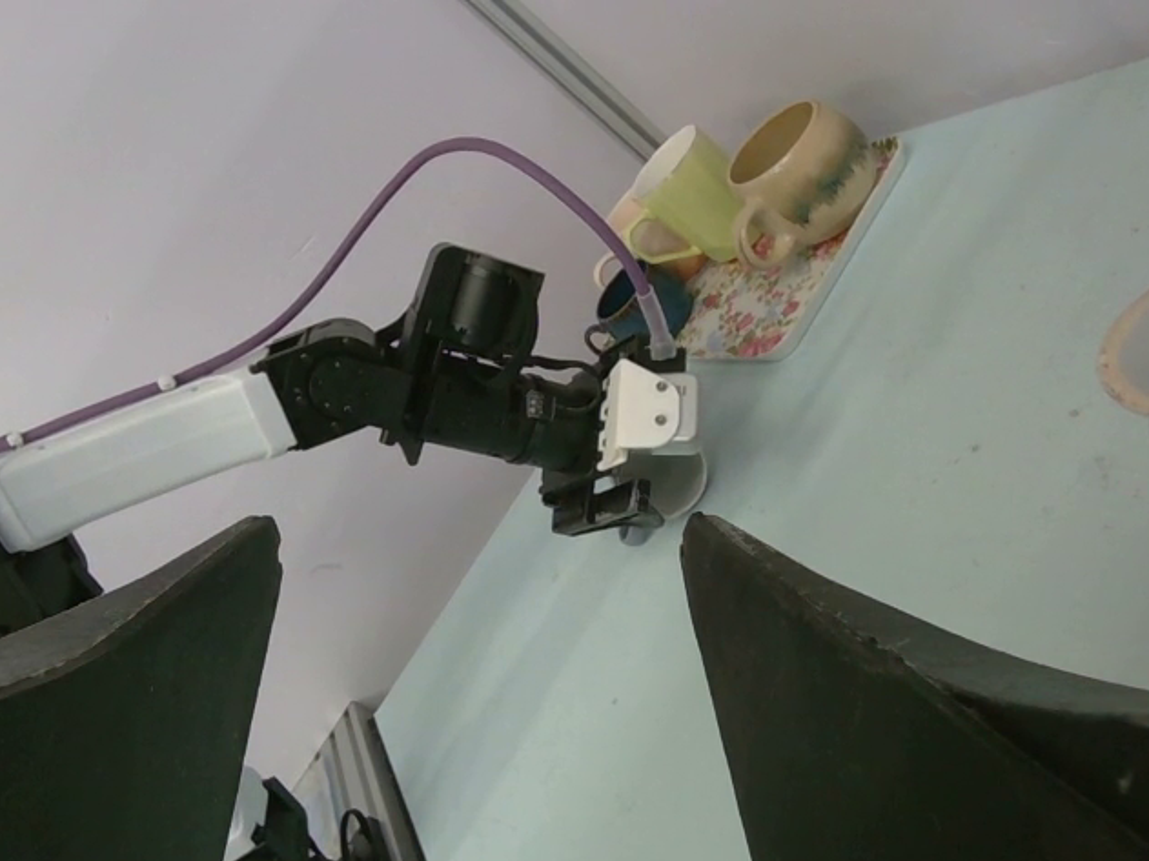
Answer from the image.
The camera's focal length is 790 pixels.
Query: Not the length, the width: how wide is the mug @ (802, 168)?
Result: 10.0 centimeters
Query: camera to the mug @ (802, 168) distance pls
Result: 57.2 centimeters
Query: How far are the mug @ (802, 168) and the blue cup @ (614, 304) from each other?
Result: 24.3 centimeters
